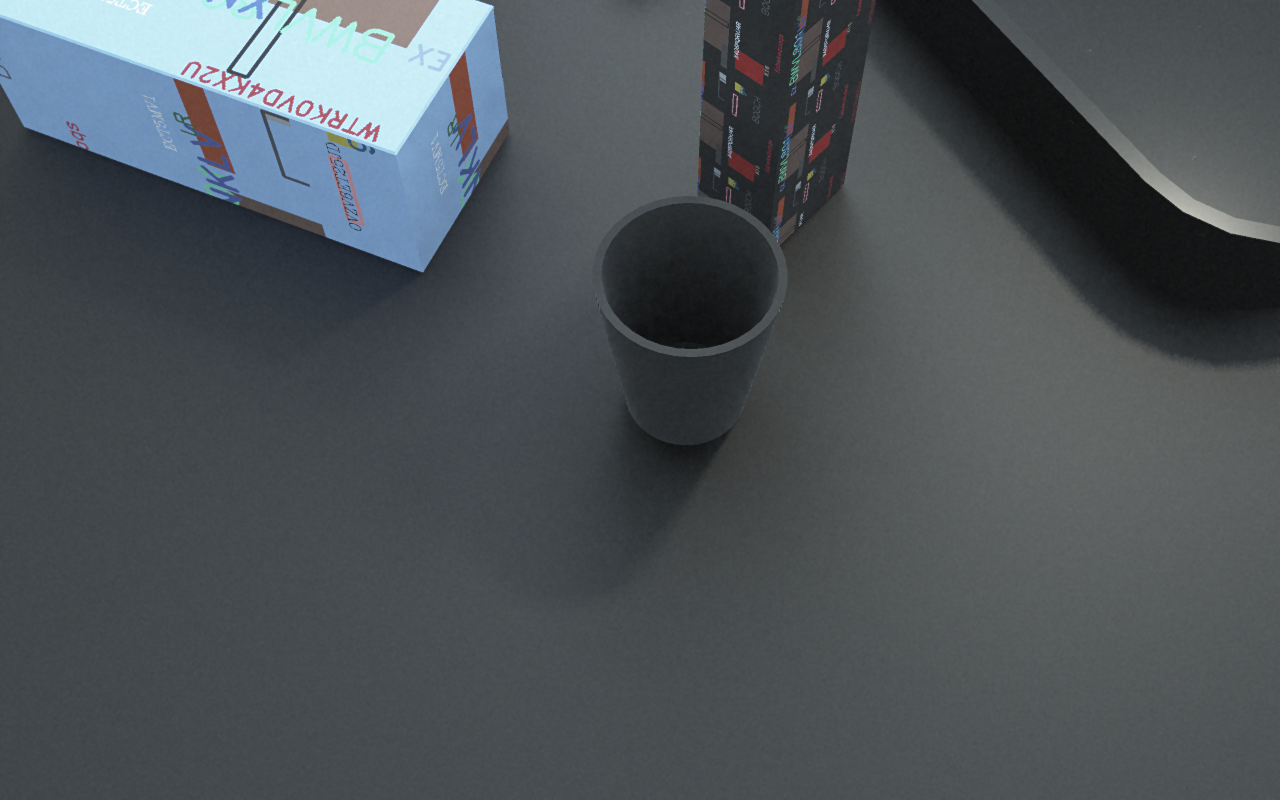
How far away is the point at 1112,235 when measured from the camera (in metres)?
0.59

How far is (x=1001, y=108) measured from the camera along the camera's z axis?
24.59 inches

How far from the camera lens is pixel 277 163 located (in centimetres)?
57.2

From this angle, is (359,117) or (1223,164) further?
(1223,164)

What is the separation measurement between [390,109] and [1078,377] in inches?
10.83

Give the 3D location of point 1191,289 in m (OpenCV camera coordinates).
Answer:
(0.214, -0.043, 0.583)

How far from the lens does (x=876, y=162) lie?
0.62 m

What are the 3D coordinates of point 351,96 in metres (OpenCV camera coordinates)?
(-0.105, -0.110, 0.546)

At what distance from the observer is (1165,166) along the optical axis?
617 millimetres

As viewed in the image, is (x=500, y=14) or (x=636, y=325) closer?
(x=636, y=325)

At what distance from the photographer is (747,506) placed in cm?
54.4

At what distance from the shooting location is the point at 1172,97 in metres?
0.64

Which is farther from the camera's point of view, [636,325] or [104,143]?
[104,143]

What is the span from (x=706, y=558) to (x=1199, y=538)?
0.577ft

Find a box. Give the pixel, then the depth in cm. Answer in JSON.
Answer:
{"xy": [276, 103], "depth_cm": 54.5}

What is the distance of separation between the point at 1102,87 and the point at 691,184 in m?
0.18

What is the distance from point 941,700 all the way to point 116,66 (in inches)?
14.86

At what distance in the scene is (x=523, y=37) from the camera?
65.9 centimetres
